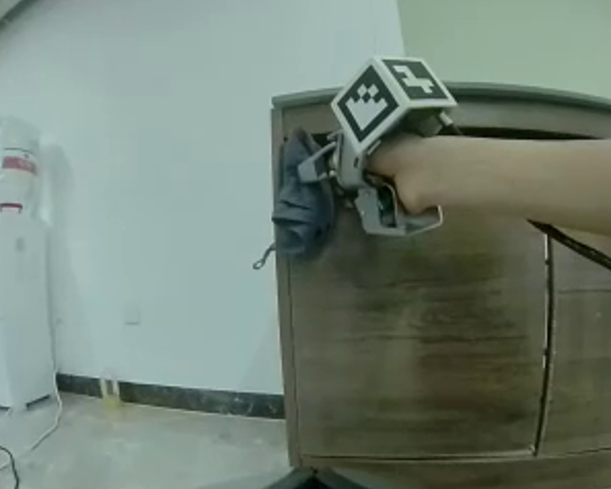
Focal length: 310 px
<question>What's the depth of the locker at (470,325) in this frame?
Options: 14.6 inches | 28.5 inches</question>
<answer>14.6 inches</answer>
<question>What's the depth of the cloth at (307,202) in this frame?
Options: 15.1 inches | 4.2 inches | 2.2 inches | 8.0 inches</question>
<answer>15.1 inches</answer>
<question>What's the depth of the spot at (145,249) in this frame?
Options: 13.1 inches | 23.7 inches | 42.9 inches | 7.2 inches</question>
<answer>42.9 inches</answer>
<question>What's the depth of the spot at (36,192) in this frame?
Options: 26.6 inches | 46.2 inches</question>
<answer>46.2 inches</answer>
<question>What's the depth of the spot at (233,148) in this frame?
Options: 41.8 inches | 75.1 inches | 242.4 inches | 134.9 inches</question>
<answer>41.8 inches</answer>
